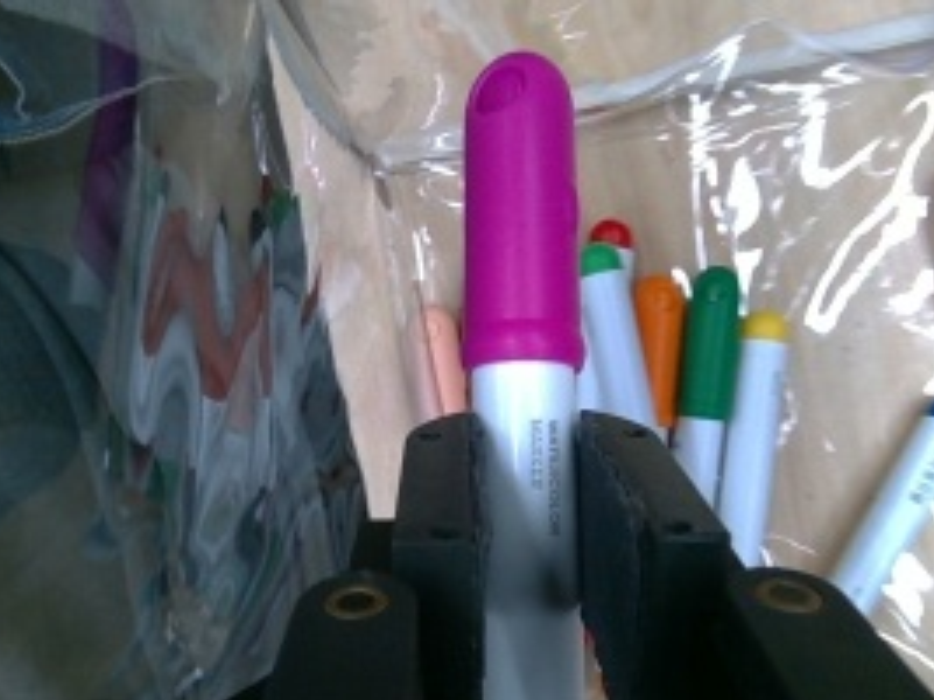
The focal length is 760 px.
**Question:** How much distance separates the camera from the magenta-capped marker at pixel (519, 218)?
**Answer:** Measured from the camera, the magenta-capped marker at pixel (519, 218) is 11cm away.

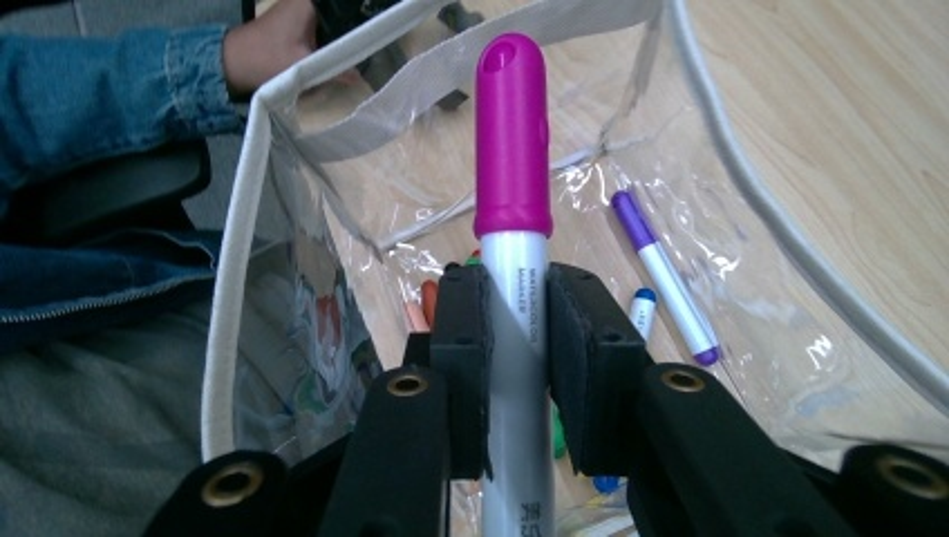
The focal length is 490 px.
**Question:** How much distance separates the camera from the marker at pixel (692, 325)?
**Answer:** Measured from the camera, the marker at pixel (692, 325) is 32cm away.

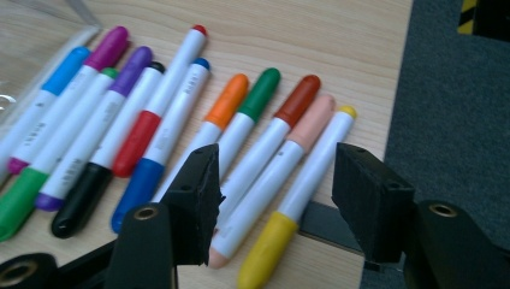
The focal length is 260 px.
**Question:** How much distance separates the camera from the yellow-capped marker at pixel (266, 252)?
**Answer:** Measured from the camera, the yellow-capped marker at pixel (266, 252) is 15cm away.

